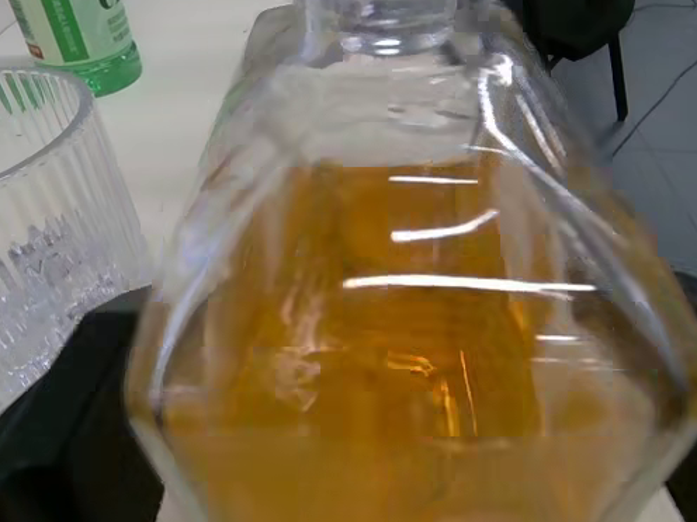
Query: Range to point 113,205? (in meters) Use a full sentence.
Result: The picture puts point 113,205 at a depth of 0.132 m.
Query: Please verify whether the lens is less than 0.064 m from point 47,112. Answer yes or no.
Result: no
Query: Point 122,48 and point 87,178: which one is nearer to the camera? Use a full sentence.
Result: Between point 122,48 and point 87,178, the lens is nearest to point 87,178.
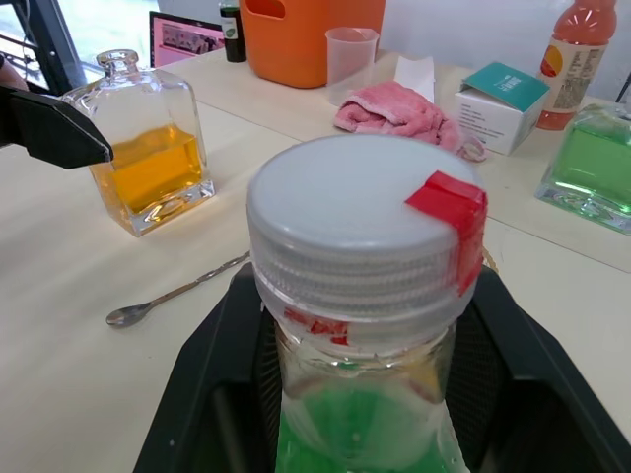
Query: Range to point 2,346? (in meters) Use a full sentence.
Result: The picture puts point 2,346 at a depth of 0.250 m.
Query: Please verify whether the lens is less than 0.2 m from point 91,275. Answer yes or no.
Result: no
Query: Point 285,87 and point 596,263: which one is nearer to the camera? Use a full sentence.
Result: Between point 285,87 and point 596,263, the lens is nearest to point 596,263.
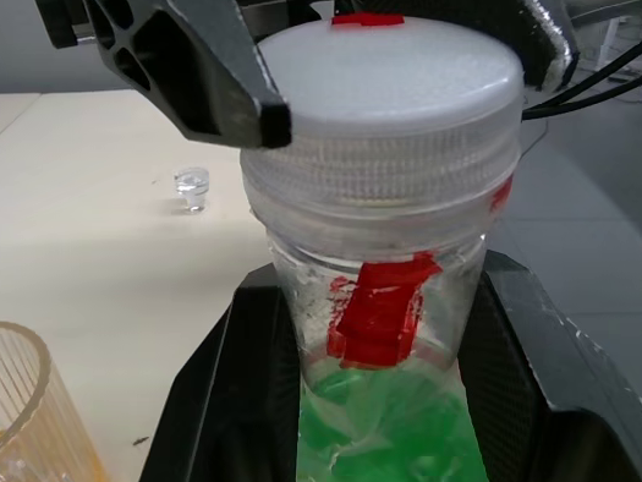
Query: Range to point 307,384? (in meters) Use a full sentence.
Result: The picture puts point 307,384 at a depth of 0.083 m.
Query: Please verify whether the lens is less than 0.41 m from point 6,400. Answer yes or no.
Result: yes
